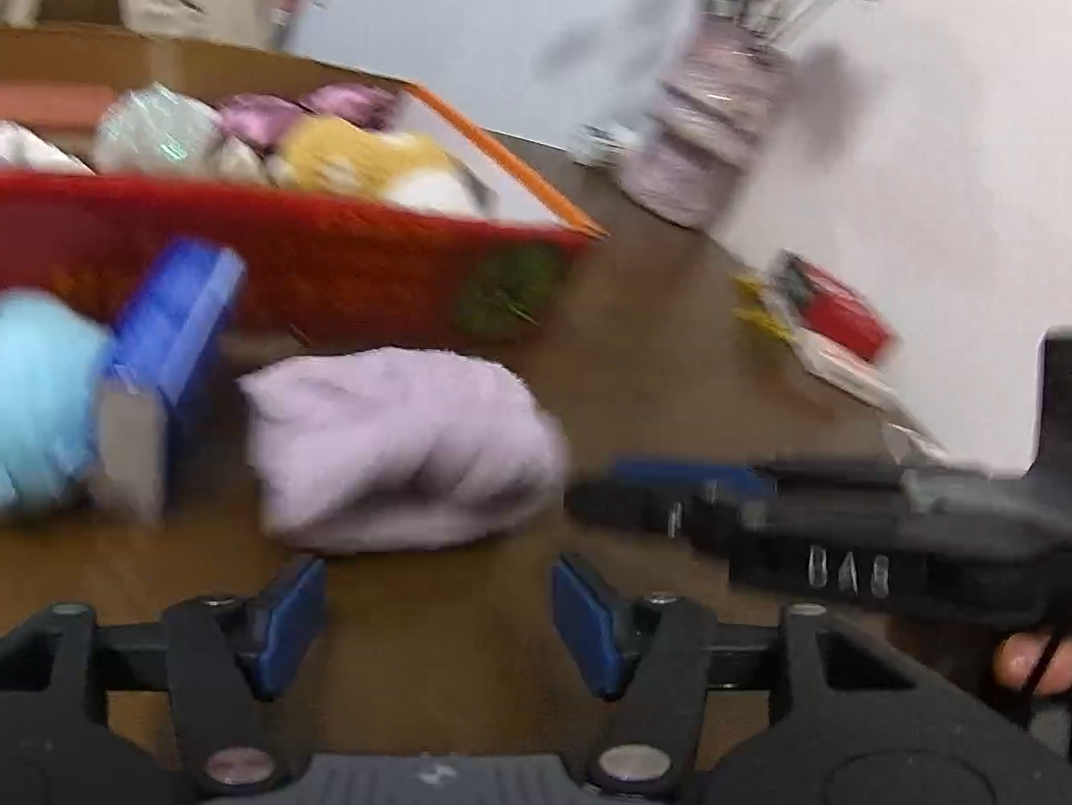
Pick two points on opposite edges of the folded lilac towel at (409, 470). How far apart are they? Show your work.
Actual size ≈ 6.1 cm
Edge pixels: (397, 348), (417, 550)
Size in the image = sqrt((417 - 397)^2 + (550 - 348)^2) = 203 px
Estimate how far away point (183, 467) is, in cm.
20.8
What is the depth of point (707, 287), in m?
0.58
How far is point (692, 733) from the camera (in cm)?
6.4
